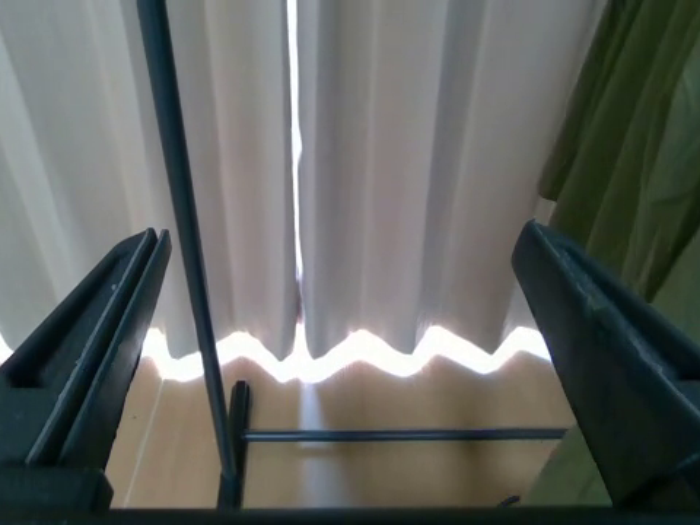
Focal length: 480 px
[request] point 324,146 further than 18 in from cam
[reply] Yes.
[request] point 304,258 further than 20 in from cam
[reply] Yes.
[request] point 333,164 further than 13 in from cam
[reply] Yes.
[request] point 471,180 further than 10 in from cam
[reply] Yes.
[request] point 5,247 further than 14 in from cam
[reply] Yes.
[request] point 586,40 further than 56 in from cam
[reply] No.
